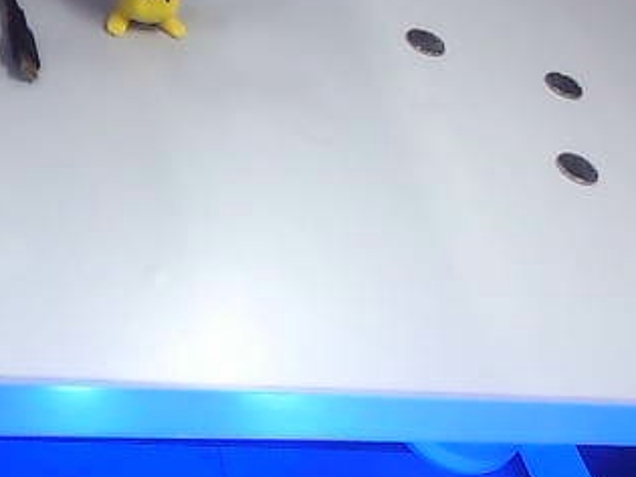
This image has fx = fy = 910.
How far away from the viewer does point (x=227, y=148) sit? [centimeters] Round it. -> 33 centimeters
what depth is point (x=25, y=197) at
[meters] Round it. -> 0.28 meters
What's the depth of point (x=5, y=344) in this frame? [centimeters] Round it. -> 24 centimeters
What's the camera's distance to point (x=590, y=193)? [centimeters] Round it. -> 39 centimeters
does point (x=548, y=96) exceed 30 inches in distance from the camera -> no
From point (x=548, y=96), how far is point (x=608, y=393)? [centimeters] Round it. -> 17 centimeters
